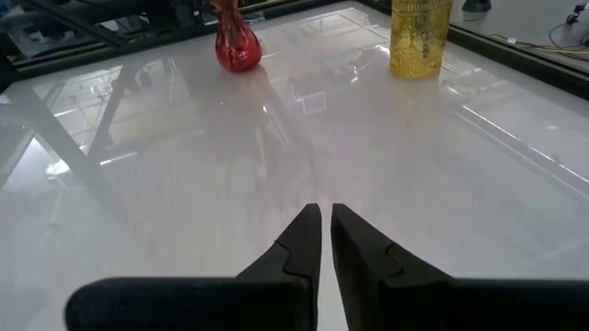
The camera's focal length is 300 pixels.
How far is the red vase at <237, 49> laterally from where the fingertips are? Left 10 cm
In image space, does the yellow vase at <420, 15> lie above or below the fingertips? Above
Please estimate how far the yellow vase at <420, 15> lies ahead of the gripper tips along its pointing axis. ~25 cm
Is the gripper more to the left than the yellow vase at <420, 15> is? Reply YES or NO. YES
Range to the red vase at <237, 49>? ~43 cm
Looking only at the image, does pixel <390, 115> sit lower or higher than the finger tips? Higher
